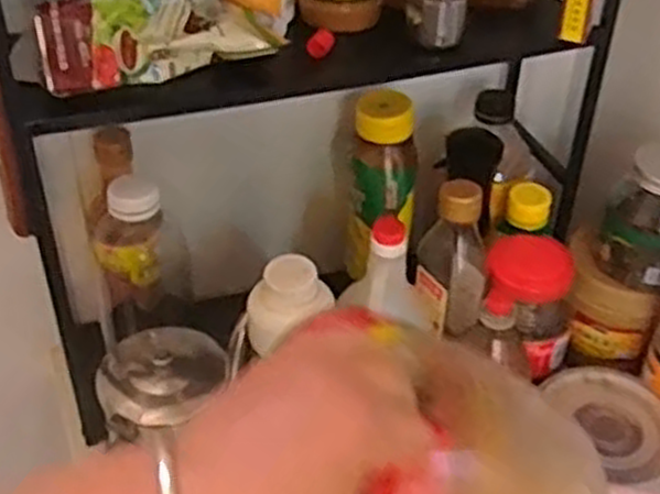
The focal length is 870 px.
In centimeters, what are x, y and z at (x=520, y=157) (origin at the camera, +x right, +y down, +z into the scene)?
(19.2, -9.0, 87.5)

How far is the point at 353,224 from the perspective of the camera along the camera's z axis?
0.917 meters

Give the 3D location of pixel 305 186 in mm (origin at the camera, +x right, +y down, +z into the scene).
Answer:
(-25, -63, 909)

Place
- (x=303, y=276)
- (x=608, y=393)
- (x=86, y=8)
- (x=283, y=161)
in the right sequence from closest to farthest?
1. (x=86, y=8)
2. (x=303, y=276)
3. (x=608, y=393)
4. (x=283, y=161)

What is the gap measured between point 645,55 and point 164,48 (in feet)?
1.566

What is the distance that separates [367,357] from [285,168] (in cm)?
54.7

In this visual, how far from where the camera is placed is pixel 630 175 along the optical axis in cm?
77.7

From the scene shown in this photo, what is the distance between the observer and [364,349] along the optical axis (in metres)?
0.374

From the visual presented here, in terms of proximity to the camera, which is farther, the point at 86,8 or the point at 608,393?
the point at 608,393

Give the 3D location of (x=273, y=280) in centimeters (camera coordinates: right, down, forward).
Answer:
(-4.6, 2.7, 71.8)

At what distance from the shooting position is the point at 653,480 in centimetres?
71.9

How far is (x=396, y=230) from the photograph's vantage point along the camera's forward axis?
0.708 metres

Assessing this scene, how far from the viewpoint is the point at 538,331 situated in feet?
2.588

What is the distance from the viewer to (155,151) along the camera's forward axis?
863mm

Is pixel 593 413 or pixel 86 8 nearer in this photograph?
pixel 86 8

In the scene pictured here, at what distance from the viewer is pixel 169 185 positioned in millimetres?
895

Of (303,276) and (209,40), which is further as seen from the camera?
(303,276)

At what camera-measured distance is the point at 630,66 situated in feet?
2.773

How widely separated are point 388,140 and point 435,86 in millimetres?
130

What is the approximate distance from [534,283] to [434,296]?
0.090 m

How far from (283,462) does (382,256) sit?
41.5 centimetres

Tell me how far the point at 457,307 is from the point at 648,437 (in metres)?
0.195

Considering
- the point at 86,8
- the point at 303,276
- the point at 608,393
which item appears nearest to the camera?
the point at 86,8
